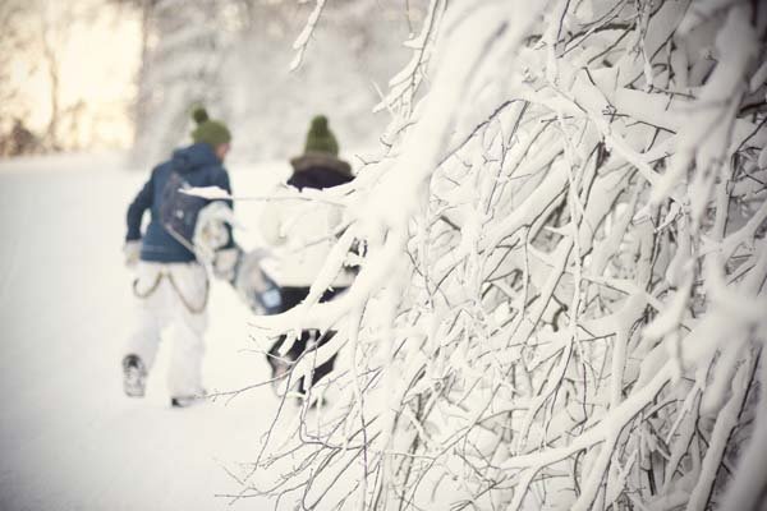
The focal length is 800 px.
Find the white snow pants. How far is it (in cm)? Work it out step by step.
Pixel: (175, 312)
Edge pixels: (165, 263), (180, 396)
Size in pixels = sqrt((180 - 165)^2 + (396 - 263)^2) = 134 px
True size: about 79.3 cm
Distance = focal length * true size / size in pixels = 800 * 79.3 / 134 = 473.4 cm
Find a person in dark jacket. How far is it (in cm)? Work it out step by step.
Pixel: (174, 262)
Edge pixels: (171, 403), (197, 109)
Size in pixels = sqrt((197 - 171)^2 + (403 - 109)^2) = 295 px
True size: about 174.5 cm
Distance = focal length * true size / size in pixels = 800 * 174.5 / 295 = 473.2 cm
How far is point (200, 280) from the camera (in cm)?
482.0
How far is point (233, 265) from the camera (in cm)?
482.8
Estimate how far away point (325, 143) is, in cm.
477.3
